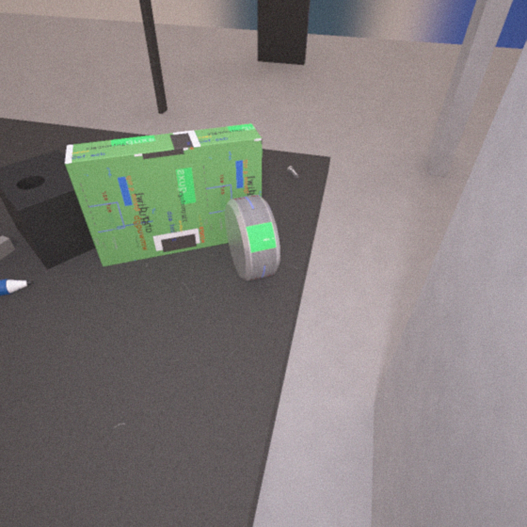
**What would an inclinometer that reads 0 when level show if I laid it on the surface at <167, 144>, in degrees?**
1

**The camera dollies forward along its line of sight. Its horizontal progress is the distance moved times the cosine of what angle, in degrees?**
43

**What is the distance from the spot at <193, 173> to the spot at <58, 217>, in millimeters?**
149

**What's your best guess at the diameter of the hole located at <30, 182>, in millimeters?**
27

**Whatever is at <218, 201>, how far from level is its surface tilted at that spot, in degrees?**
90

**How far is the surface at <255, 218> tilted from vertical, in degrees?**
64

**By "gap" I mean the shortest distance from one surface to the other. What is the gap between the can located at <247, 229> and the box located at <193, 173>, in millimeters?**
6

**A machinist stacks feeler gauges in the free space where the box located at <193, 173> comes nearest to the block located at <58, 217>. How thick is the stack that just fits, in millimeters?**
4

